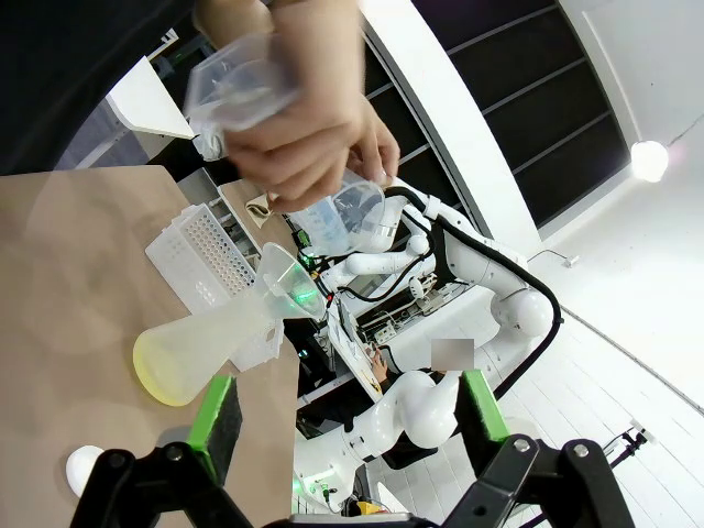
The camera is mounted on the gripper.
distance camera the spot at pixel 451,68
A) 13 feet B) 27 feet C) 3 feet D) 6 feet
A
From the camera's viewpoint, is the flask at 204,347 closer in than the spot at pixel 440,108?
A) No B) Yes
B
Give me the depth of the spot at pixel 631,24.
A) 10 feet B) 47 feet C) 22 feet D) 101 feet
A
